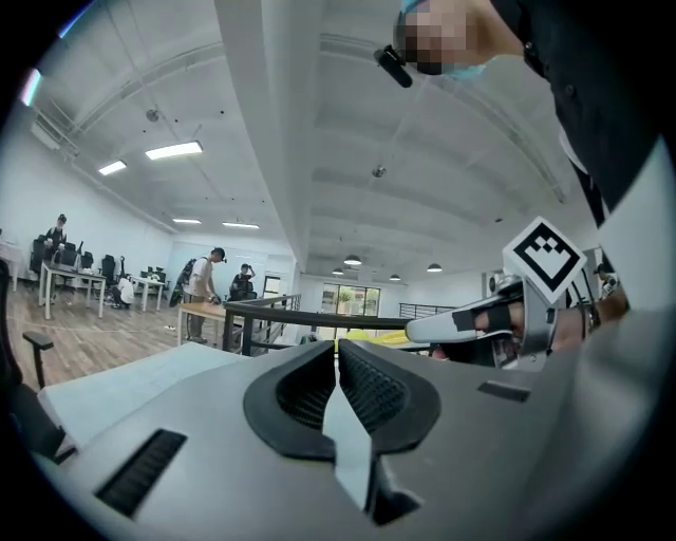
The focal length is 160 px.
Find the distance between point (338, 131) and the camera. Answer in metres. I'd say 2.083 metres.
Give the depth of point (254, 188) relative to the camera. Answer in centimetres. The depth is 357.9 centimetres.
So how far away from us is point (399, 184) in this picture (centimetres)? Maybe 320.5 centimetres.
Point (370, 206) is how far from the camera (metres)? I'd estimate 4.138 metres.
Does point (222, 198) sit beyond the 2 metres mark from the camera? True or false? True
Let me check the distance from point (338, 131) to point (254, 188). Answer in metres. It's about 2.611 metres.
